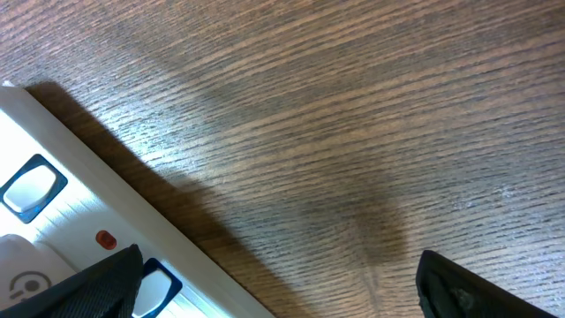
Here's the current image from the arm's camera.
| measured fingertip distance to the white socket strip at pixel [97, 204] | 6 centimeters |
